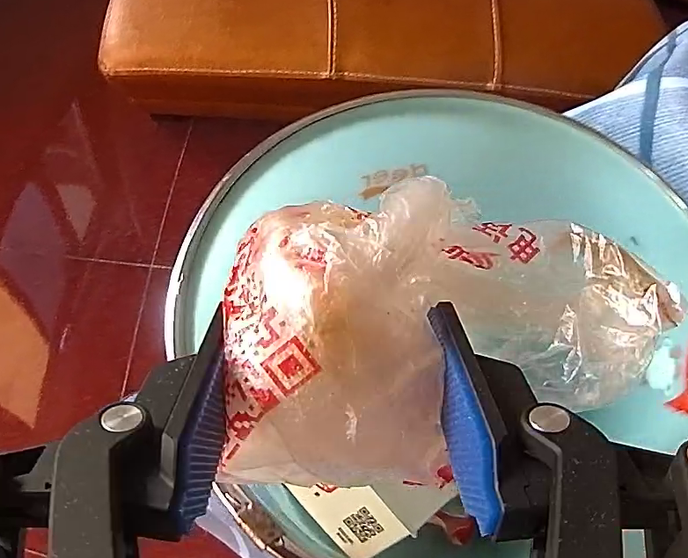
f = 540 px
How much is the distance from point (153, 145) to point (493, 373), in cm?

103.3 cm

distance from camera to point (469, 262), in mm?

120 mm

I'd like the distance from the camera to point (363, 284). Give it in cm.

10.9 cm

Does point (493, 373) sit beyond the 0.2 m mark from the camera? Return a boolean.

false

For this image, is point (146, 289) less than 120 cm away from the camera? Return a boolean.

true

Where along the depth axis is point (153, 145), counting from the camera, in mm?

1008 mm

